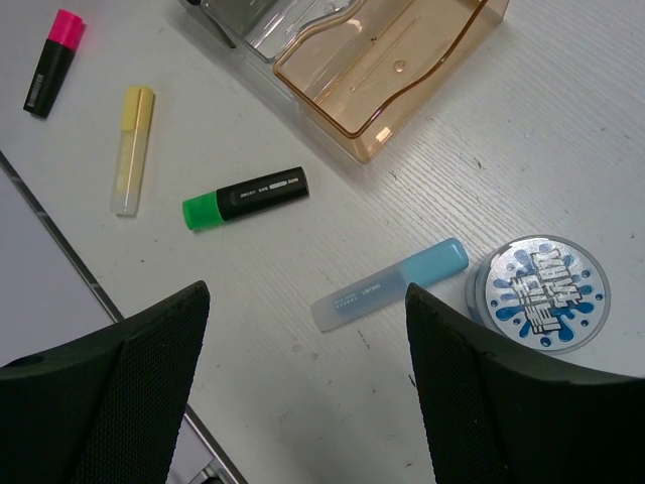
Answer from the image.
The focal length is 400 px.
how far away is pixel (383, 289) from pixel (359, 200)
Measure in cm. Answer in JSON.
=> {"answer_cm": 7.3}
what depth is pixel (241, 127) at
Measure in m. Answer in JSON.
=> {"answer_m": 0.338}
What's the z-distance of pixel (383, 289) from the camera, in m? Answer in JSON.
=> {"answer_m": 0.281}
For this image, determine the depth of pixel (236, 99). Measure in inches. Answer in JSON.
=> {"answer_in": 13.5}
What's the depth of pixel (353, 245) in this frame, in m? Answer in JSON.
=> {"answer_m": 0.304}
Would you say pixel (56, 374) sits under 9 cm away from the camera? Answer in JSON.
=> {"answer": true}
